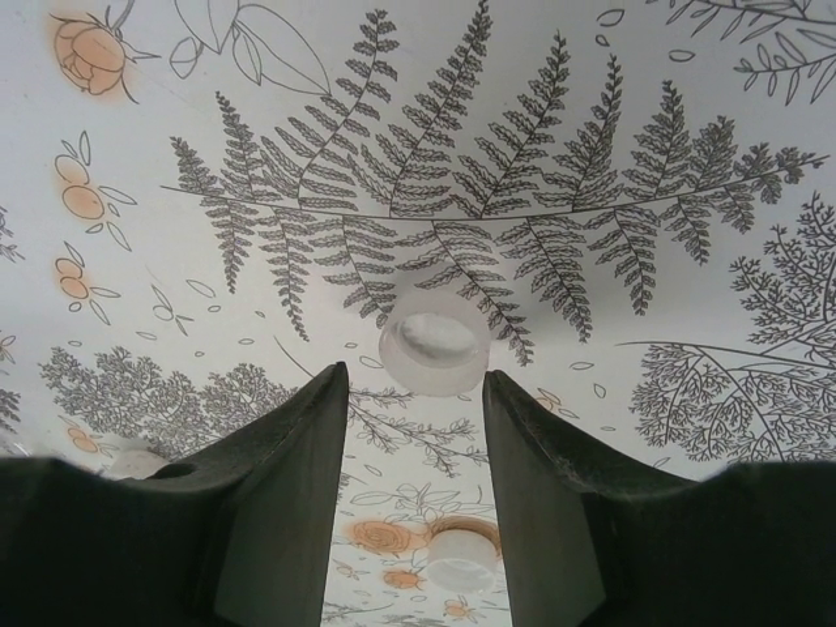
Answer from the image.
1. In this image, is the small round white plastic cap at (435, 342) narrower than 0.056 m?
yes
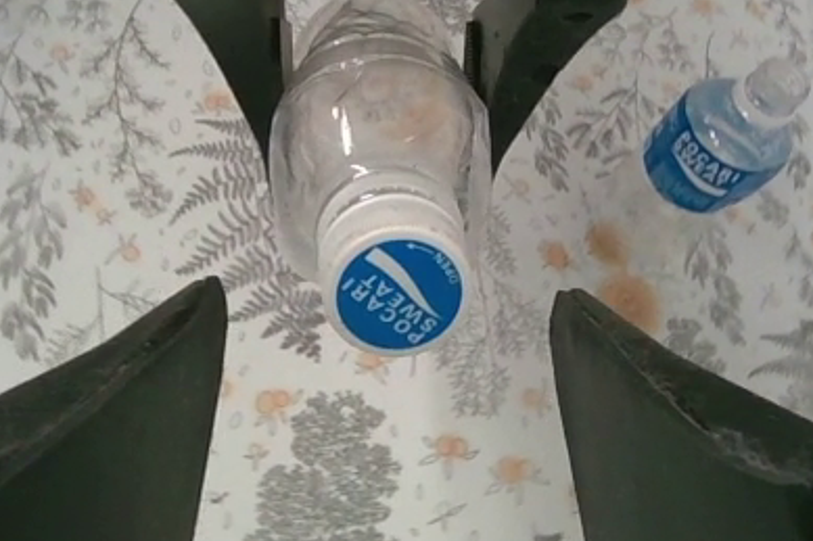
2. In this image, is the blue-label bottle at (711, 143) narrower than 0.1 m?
yes
